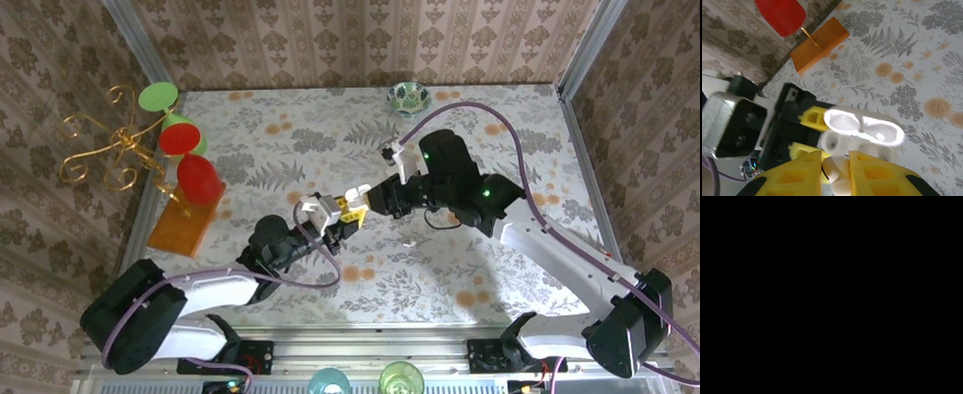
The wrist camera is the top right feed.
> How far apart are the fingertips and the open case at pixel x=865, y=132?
Distance is 3.5 centimetres.
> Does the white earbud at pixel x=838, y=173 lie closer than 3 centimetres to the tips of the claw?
yes
